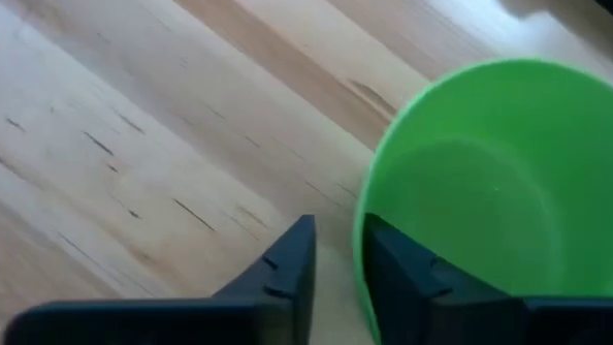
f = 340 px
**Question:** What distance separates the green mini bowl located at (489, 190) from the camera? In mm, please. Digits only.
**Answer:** 136

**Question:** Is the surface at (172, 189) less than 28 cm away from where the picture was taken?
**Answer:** yes

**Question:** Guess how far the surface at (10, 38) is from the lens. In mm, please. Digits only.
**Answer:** 130

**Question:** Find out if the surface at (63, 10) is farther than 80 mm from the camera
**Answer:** yes

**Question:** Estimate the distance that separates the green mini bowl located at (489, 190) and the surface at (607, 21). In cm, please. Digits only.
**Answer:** 12.8

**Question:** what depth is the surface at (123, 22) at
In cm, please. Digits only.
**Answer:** 13.8

